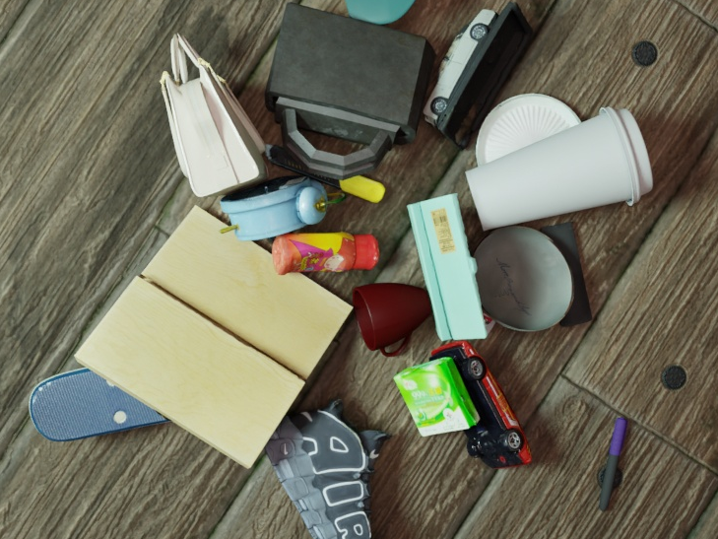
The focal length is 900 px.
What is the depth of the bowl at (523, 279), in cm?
120.6
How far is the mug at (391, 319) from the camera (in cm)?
120.0
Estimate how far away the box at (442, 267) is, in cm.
117.0
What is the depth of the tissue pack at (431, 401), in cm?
119.4
